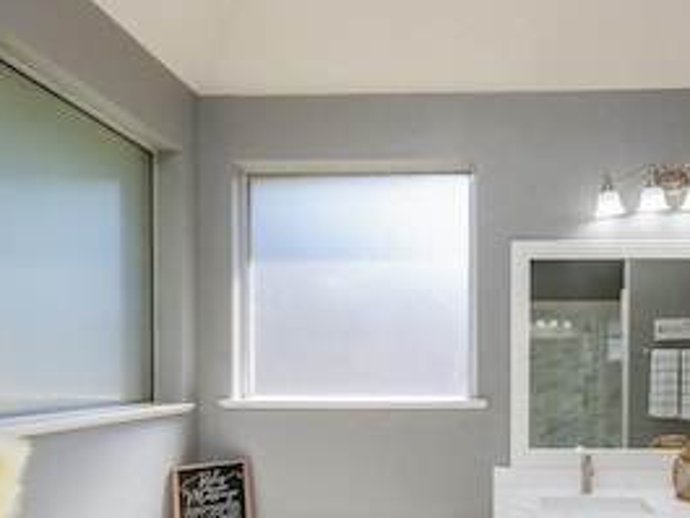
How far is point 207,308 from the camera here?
106 inches

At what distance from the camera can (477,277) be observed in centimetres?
242

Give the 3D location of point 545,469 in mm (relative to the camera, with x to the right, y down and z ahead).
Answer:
(859, 896, 2188)

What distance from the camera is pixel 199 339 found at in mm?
2669

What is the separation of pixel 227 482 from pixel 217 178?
1314 mm

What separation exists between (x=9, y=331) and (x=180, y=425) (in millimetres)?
796

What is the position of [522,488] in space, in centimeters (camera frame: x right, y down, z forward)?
(76, 97, 219)

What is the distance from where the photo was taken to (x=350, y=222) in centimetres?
269

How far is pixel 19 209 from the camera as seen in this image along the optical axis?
2.05m

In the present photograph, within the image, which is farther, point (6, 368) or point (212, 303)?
point (212, 303)

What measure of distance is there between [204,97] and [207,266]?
73cm

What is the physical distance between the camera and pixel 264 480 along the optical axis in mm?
2490

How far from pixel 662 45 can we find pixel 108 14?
201cm

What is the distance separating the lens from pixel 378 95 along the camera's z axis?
2.65 m

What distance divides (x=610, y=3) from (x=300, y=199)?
1.50 meters

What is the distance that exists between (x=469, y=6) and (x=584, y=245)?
1023mm

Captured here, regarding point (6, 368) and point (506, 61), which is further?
point (506, 61)

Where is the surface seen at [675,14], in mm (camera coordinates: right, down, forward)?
(1298, -935, 2175)

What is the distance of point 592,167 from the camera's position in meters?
2.37

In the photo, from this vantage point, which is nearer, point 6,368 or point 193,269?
point 6,368

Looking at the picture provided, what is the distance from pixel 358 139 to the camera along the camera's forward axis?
104 inches
